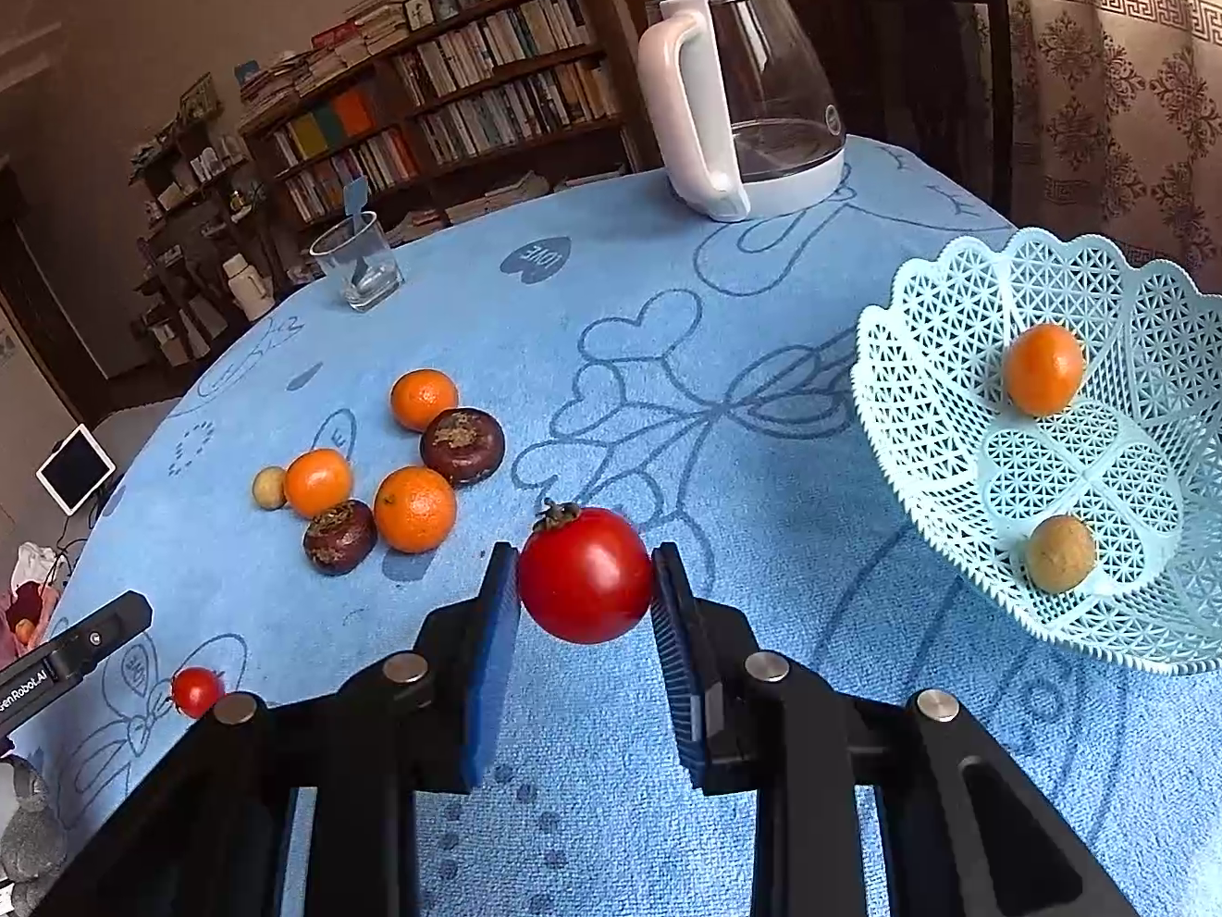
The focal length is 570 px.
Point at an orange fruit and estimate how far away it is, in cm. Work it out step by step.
Pixel: (413, 507)
Edges: (414, 465), (414, 552)
Span in pixels = 552 - 465 = 87 px
Physical span ~ 4.0 cm
Distance from the camera = focal length * physical span / span in pixels = 570 * 4.0 / 87 = 26.2 cm
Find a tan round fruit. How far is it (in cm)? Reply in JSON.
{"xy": [1061, 545], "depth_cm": 12.8}
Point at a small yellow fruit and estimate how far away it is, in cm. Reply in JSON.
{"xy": [270, 482], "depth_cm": 31.4}
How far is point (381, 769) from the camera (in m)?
0.055
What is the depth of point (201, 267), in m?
1.887
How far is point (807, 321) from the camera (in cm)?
28.4
